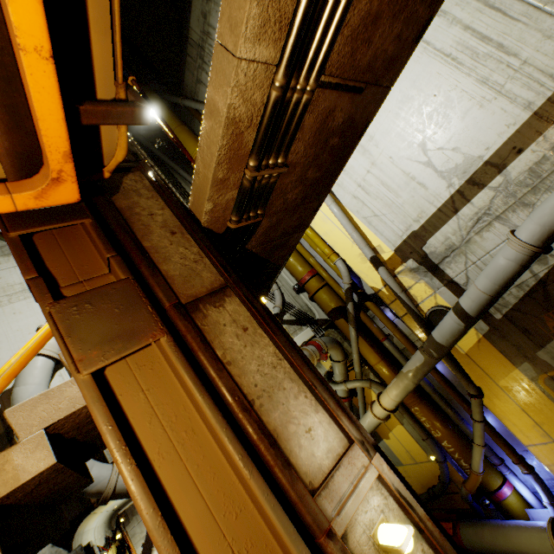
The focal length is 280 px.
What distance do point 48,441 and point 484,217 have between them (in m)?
7.37

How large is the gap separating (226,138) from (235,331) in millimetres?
1352

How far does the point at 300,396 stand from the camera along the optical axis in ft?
5.97

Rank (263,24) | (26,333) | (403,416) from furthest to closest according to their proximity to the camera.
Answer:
(403,416), (26,333), (263,24)

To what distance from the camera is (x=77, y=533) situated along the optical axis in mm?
5129

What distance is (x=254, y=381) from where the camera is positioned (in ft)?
5.79

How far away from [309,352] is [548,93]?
23.9ft

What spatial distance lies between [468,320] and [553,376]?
2370mm

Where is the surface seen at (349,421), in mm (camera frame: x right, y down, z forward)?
(462, 921, 1770)

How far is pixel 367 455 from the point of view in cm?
168

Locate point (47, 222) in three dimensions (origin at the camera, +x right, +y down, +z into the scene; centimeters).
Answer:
(-151, -36, 181)

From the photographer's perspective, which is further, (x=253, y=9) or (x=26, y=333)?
(x=26, y=333)

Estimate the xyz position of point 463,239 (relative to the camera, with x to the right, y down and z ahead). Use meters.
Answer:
(4.14, -0.83, 6.14)

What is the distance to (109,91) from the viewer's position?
157cm

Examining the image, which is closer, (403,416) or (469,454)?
(469,454)

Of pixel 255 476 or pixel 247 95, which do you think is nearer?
pixel 255 476

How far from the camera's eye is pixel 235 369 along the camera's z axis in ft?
5.81

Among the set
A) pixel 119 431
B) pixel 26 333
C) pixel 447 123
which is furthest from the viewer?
pixel 26 333

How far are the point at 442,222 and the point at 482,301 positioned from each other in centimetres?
203

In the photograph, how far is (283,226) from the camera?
11.9 ft

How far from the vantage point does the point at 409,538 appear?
4.52 feet

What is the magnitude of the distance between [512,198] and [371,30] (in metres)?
5.05

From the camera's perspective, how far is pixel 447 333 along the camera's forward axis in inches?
231
